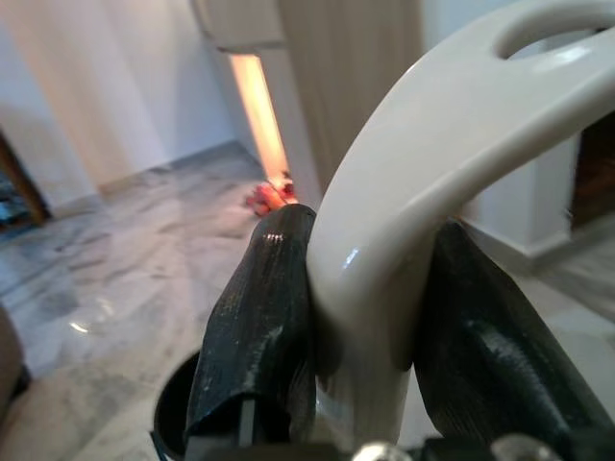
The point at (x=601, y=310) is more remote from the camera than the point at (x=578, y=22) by 0.94 m.
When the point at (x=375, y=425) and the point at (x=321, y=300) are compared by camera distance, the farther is the point at (x=375, y=425).
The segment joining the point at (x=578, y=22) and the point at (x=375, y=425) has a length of 0.09 m.
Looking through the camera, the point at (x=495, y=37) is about 0.07 m away.
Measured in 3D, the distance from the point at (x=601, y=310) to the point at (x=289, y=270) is 1.23 m.
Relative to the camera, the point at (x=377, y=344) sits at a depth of 0.07 m.
